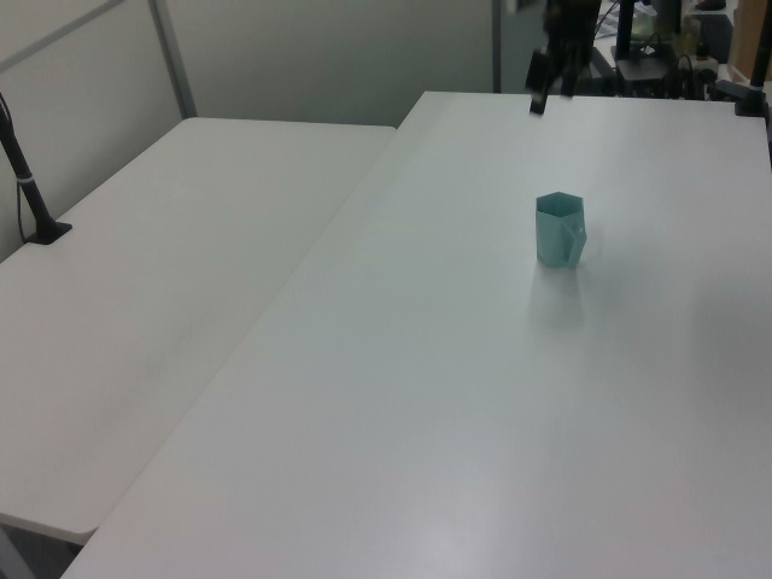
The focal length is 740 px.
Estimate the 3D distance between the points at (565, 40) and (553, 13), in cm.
4.2
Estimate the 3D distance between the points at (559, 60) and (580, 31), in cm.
5.1
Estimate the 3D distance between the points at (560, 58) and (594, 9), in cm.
8.0
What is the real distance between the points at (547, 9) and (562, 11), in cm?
3.0
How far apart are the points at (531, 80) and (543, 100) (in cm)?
4.0
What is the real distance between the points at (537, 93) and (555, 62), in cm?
5.0
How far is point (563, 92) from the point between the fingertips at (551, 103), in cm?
4.4
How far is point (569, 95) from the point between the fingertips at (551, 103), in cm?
4.4
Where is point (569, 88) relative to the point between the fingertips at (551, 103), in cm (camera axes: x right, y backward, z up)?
3.2, -1.7, 2.7
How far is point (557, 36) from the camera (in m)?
1.045
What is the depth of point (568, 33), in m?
1.037
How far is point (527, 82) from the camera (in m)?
1.068
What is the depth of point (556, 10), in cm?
102.9
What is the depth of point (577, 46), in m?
1.083
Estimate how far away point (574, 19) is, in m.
1.024
